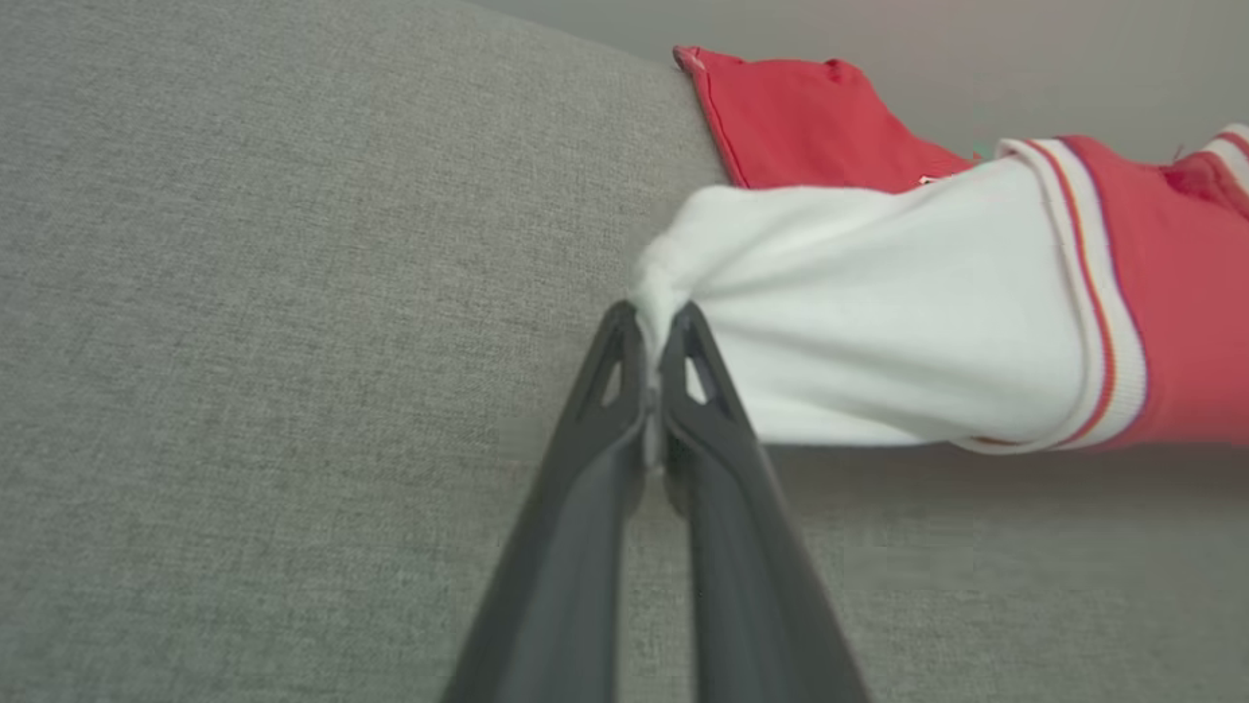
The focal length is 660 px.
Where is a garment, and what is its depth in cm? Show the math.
Location: (1080, 296)
Edges: (1058, 139), (1064, 447)
Apparent size = sqrt((1064 - 1058)^2 + (447 - 139)^2) = 308 px
Physical size ≈ 7.3 cm
Distance = focal length * physical size / apparent size = 660 * 7.3 / 308 = 15.6 cm
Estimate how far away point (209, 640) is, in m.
0.128
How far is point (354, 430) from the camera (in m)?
0.163
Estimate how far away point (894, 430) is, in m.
0.131
